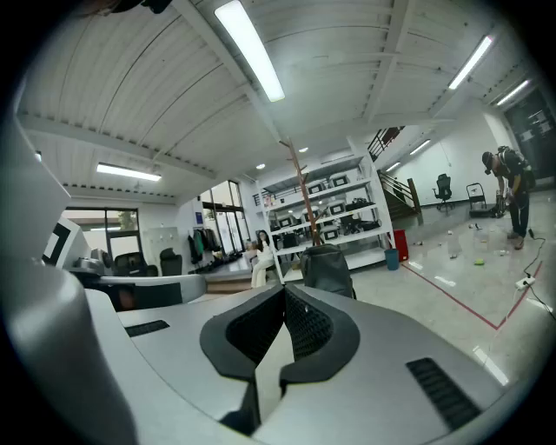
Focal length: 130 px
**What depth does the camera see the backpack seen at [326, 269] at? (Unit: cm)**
The camera is 74.1 cm from the backpack seen at [326, 269].

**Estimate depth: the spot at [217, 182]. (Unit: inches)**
That's 124.6 in.

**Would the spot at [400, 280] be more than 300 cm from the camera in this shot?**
No

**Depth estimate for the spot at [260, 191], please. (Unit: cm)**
The camera is 220.3 cm from the spot at [260, 191].

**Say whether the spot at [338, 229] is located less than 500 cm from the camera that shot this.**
Yes

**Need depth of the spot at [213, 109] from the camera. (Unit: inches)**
The spot at [213, 109] sits about 53.2 in away.

